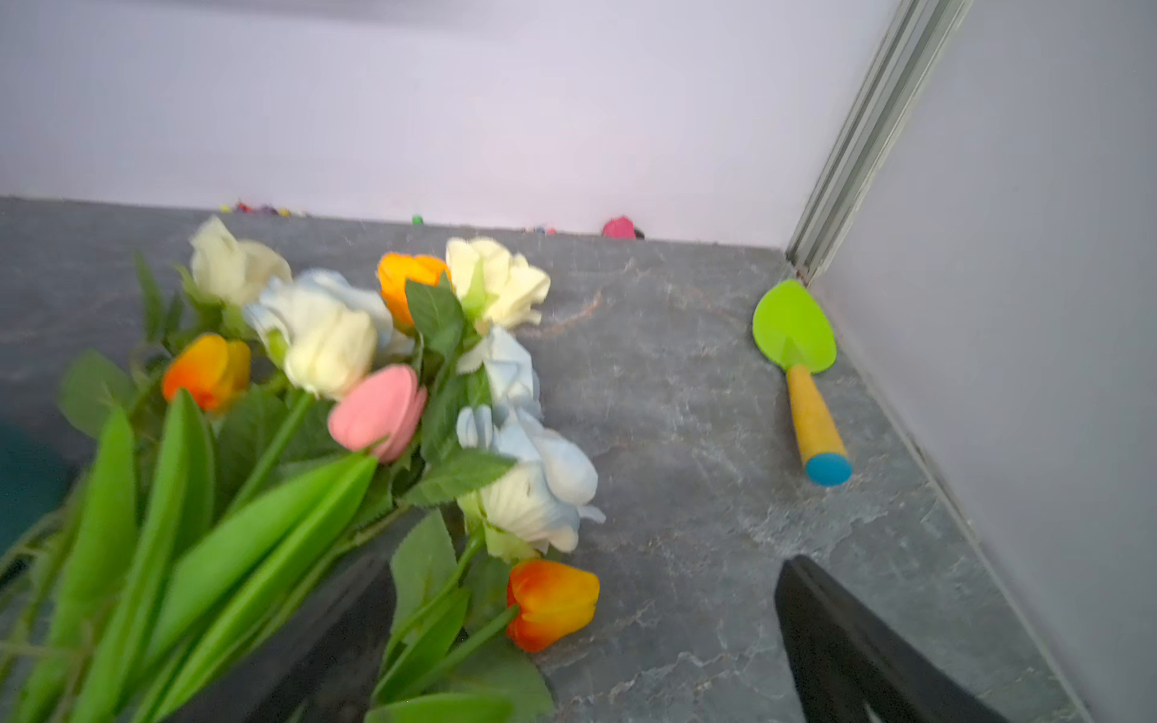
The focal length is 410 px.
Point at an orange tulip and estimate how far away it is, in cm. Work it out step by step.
Location: (552, 591)
Opposite edges: (508, 601), (593, 615)
Span in the image = √((593 − 508)² + (615 − 601)²) = 86 px
Real span ≈ 4.0 cm
Distance = focal length × real span / span in the image = 410 × 4.0 / 86 = 19.1 cm
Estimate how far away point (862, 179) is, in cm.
40.5
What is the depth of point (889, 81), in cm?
35.9
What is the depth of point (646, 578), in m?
0.217
